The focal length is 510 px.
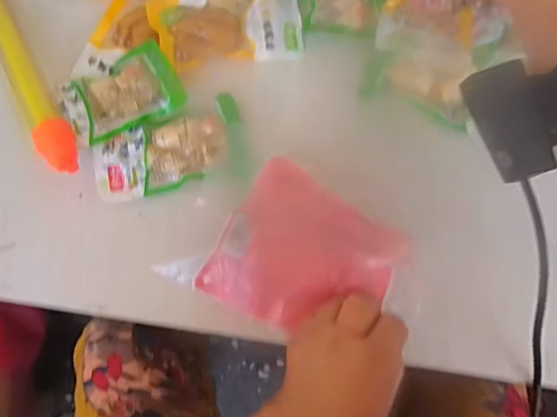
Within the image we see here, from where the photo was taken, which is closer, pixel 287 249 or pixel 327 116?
pixel 287 249

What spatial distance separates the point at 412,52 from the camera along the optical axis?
1.498 feet

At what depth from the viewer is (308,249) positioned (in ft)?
1.280

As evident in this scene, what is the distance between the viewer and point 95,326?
1.342 ft

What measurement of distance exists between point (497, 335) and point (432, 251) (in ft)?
0.256

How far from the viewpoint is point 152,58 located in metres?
0.448

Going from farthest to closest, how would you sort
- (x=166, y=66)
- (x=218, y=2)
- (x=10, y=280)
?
(x=218, y=2) → (x=166, y=66) → (x=10, y=280)

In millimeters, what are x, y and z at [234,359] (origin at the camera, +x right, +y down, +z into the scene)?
(-73, 245, 823)

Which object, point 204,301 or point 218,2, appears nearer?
point 204,301

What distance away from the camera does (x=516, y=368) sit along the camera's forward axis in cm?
40.4

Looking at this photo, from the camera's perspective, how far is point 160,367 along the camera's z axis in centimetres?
39.7

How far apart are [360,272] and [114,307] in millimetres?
191

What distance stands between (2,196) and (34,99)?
3.37 inches

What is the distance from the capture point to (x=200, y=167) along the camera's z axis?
42.1 cm

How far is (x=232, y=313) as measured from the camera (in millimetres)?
387

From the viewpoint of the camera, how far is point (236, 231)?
0.387 metres

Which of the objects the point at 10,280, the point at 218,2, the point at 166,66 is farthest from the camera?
the point at 218,2

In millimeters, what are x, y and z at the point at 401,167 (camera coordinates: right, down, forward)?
(101, -34, 452)

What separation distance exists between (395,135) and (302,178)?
0.097m

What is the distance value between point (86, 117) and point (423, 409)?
404 millimetres

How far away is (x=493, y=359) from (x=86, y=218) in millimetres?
334

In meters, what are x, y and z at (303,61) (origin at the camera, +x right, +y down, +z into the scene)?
(0.021, -0.132, 0.471)

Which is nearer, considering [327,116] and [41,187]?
[41,187]
